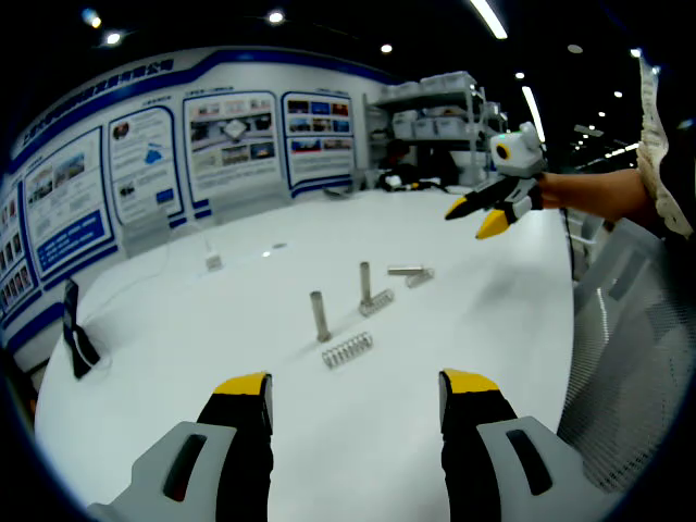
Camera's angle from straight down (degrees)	67
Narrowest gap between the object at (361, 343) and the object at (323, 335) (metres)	0.015
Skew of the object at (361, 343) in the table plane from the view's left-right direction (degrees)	36
